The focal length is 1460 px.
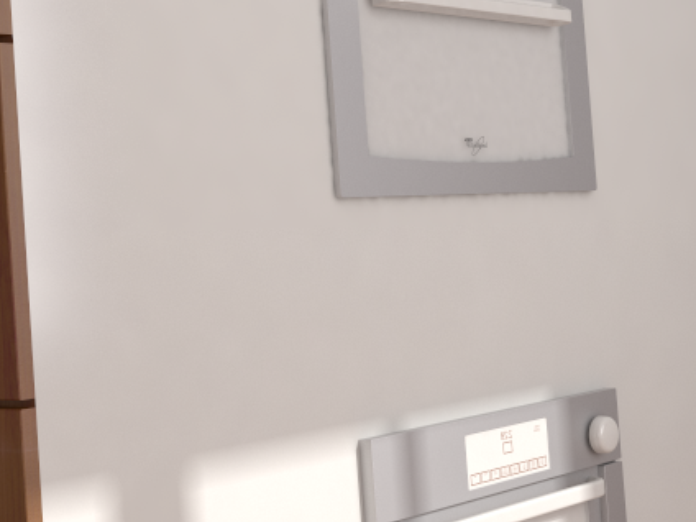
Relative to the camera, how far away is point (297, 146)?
1.92m

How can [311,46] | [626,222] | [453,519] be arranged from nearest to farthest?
[311,46] < [453,519] < [626,222]

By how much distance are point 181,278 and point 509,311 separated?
0.65 metres

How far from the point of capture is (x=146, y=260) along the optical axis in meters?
1.73

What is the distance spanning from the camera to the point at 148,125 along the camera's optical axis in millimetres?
1738

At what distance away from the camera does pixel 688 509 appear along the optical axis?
2.57 m

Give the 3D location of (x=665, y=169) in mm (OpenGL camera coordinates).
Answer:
(567, 163, -2579)

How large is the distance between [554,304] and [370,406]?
0.46 metres

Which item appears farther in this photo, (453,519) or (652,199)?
(652,199)

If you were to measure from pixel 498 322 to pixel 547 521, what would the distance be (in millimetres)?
320

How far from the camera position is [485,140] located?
7.20 ft

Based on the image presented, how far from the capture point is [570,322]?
234cm

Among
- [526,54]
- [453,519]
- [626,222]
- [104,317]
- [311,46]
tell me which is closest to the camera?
[104,317]

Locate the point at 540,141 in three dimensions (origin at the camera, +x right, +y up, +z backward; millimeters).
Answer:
(306, 189, -2296)

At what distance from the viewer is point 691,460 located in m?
2.59

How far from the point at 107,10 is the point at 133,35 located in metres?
0.05

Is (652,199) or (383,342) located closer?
(383,342)

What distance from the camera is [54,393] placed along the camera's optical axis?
1.63 m

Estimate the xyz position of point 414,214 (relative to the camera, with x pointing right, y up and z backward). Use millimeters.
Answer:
(95, 67, -2079)

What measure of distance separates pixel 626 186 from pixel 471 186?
438 mm

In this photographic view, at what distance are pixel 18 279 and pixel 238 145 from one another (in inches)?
14.5

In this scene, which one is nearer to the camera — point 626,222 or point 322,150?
point 322,150

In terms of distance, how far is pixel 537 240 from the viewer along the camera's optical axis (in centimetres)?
229
